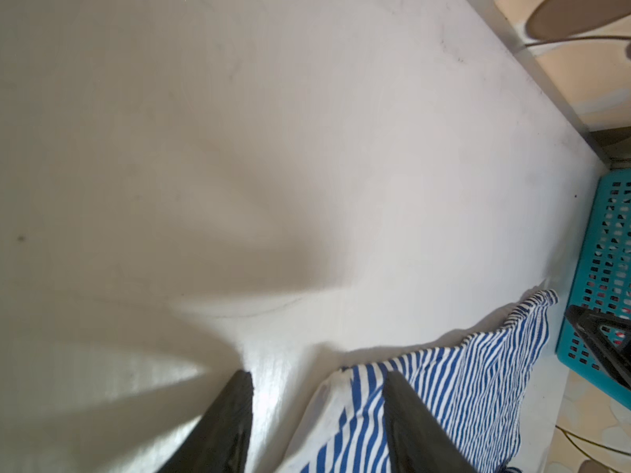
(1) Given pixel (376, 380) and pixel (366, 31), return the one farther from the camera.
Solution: It's pixel (376, 380).
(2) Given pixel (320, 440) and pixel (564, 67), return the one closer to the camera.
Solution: Pixel (320, 440) is in front.
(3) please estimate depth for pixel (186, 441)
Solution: It's roughly 6.4 centimeters from the lens.
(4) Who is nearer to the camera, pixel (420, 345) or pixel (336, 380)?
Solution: Pixel (336, 380), I think.
